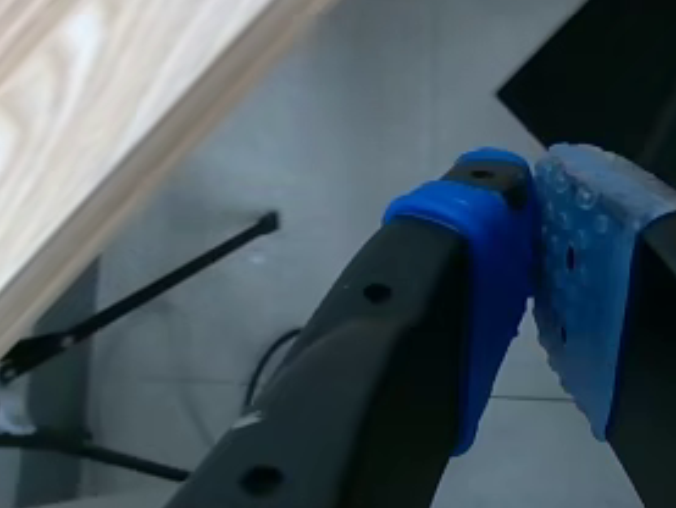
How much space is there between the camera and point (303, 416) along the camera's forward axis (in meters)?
0.074

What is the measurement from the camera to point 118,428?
113.2 cm

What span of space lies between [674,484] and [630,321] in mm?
17

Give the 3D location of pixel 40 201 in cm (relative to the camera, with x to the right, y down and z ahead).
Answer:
(-6.2, -1.2, 20.9)

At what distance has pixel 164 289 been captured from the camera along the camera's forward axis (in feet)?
3.575

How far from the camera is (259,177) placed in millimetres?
1074

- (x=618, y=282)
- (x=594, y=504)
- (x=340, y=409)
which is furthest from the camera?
(x=594, y=504)

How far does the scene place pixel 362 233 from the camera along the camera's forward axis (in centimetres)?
100.5

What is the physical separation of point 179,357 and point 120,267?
0.454ft

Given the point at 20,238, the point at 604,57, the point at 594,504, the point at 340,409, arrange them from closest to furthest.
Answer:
1. the point at 340,409
2. the point at 20,238
3. the point at 604,57
4. the point at 594,504

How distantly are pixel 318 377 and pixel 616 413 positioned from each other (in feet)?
0.142

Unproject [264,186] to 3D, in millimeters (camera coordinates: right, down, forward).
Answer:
(-78, -75, 1069)

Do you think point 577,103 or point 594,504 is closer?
point 577,103

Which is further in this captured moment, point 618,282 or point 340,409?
point 618,282

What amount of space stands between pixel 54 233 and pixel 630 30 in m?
0.263

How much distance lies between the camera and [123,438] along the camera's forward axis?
1.126 metres

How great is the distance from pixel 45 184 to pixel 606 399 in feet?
0.463

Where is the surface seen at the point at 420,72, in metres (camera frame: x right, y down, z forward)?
(0.087, -0.191, 0.993)

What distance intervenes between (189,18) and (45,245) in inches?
2.21

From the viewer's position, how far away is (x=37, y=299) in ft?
0.727

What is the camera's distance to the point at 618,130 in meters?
0.378

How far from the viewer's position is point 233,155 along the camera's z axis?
3.589 feet
